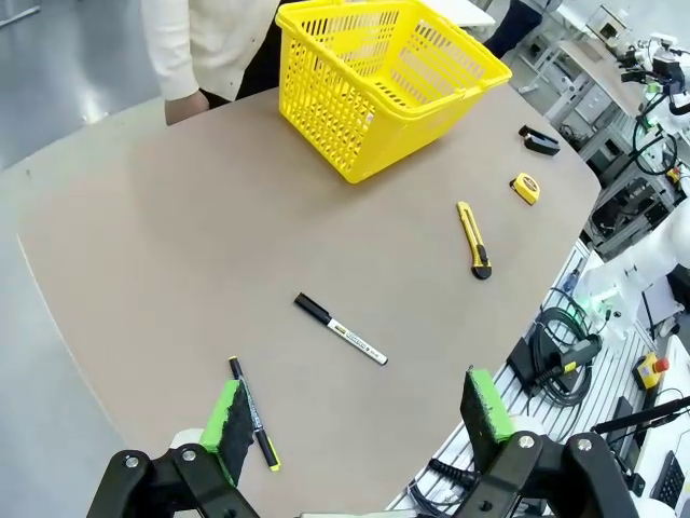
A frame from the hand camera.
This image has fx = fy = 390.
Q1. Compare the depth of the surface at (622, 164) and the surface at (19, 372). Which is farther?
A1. surface at (622, 164)

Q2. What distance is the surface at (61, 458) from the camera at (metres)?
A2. 0.954

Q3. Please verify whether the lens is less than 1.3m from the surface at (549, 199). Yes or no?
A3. Yes

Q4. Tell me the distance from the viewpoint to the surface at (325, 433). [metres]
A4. 0.413

